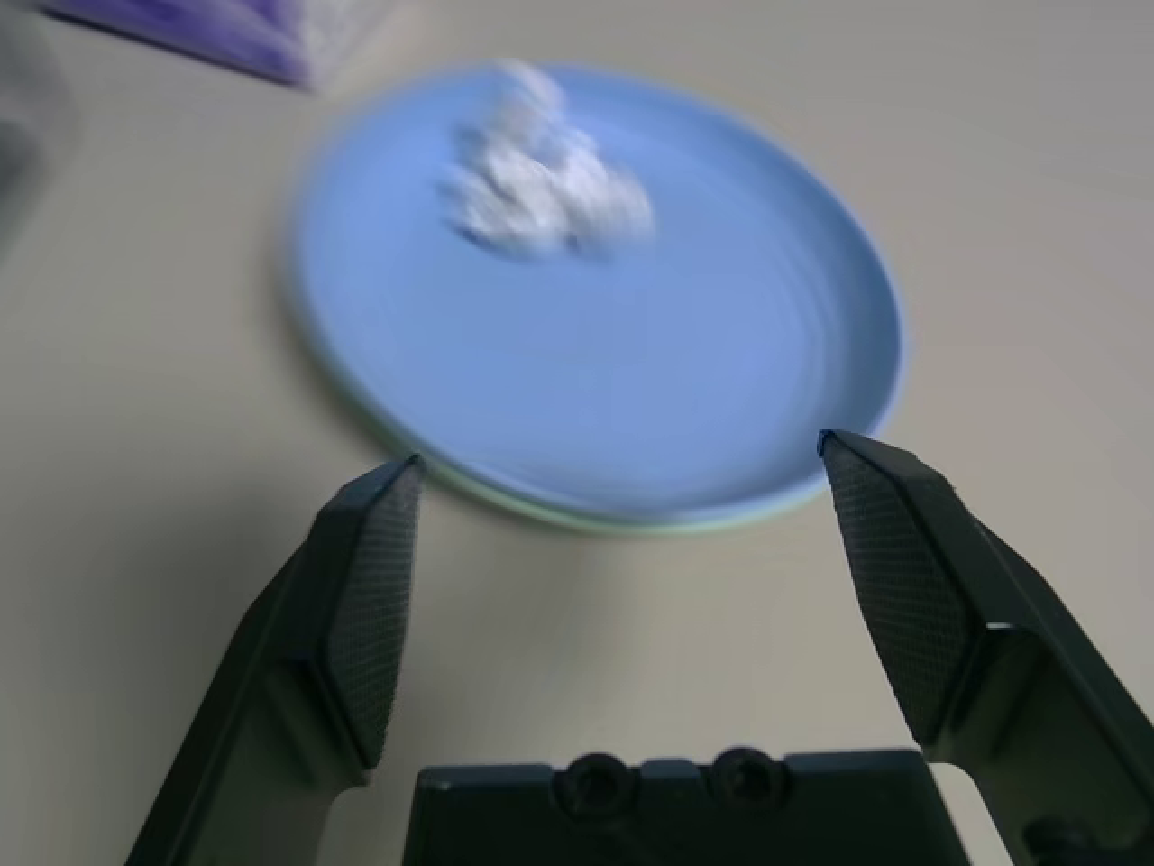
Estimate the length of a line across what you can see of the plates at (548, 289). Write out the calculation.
Actual size ≈ 19.9 cm
Opposite edges: (295, 231), (901, 371)
Apparent size = √((901 − 295)² + (371 − 231)²) = 622 px
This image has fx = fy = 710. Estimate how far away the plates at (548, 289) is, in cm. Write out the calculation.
Distance = focal length × actual size / apparent size = 710 × 19.9 / 622 = 22.7 cm
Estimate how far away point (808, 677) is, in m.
0.198
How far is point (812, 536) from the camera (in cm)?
22.3
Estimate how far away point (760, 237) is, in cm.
27.9
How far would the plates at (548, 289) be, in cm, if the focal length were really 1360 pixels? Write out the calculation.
Distance = focal length × actual size / apparent size = 1360 × 19.9 / 622 = 43.5 cm
